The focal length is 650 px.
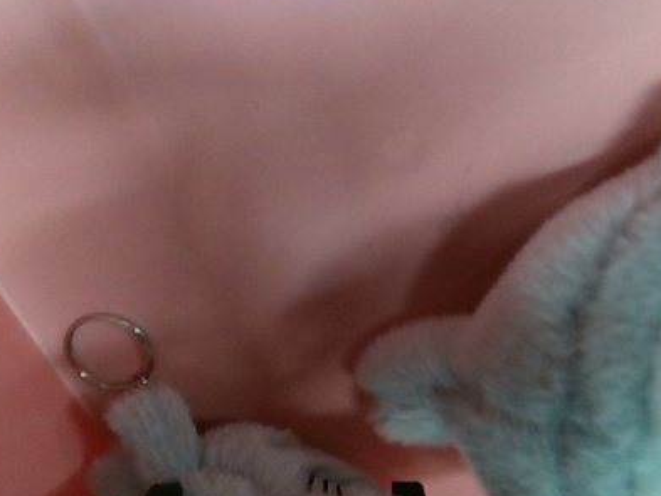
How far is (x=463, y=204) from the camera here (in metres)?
0.15

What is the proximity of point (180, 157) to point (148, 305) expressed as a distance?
0.138 feet

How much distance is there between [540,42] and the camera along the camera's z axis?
0.14 m

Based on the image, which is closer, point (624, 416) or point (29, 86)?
point (624, 416)

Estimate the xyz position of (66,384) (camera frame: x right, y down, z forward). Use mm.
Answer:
(-74, 38, 180)

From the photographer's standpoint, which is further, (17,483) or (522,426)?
(17,483)

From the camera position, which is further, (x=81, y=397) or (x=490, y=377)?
(x=81, y=397)

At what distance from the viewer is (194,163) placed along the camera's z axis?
0.15 m

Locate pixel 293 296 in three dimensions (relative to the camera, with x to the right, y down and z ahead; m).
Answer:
(-0.009, 0.013, 0.165)

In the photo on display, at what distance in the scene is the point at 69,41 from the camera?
0.14m

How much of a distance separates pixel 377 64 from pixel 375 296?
5.7 centimetres

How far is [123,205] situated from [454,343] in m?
0.08

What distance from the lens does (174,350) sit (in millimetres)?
174

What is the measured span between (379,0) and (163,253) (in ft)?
0.25

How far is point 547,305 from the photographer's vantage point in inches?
4.48

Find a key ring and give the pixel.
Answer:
(110,352)

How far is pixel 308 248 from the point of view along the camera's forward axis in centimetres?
15.9

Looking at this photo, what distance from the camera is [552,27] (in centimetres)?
13.3
